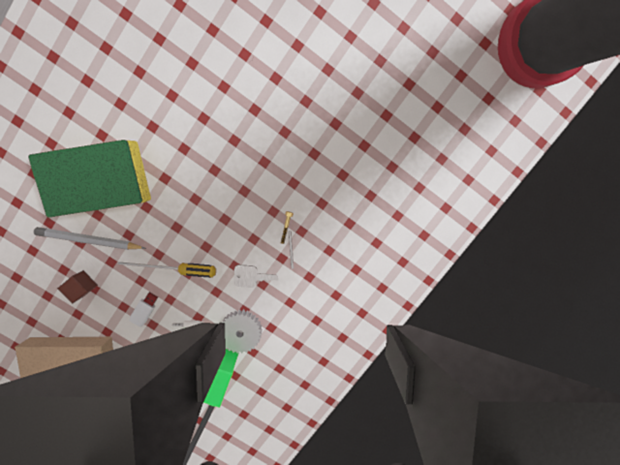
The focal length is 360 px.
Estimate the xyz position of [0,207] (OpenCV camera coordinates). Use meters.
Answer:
(-0.336, -0.027, 0.395)

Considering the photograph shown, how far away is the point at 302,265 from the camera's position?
0.416 metres

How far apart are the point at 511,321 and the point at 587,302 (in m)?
0.128

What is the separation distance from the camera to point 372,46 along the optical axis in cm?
37.1

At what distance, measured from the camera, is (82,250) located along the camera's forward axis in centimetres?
40.7

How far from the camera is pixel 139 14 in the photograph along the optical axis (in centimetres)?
36.1

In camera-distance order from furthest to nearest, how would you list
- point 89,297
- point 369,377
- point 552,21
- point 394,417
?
1. point 369,377
2. point 394,417
3. point 89,297
4. point 552,21

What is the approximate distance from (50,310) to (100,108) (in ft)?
0.777

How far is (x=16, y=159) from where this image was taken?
386 mm

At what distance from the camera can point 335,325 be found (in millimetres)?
432

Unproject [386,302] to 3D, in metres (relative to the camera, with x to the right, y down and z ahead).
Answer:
(0.089, 0.083, 0.428)

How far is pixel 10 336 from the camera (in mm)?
426

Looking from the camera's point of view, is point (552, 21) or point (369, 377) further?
point (369, 377)

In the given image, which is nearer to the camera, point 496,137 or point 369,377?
point 496,137

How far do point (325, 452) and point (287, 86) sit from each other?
34.36 inches

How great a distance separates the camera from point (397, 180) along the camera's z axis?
0.399m

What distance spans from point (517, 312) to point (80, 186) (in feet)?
2.237

